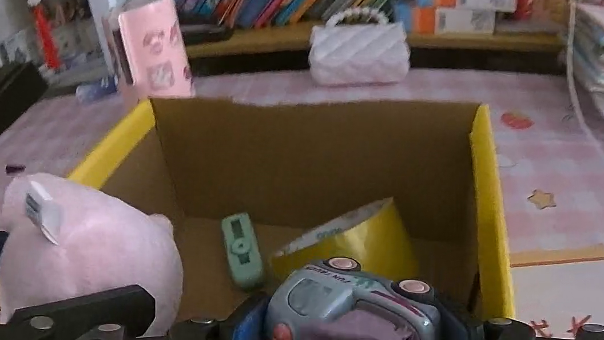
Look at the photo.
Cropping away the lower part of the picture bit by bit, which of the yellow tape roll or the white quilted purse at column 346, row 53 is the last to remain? the white quilted purse
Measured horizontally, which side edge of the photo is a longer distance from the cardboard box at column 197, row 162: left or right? right
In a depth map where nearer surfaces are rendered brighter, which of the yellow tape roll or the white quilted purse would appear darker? the white quilted purse
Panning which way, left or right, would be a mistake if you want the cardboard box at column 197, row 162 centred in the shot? right
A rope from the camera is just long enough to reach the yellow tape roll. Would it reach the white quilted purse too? no
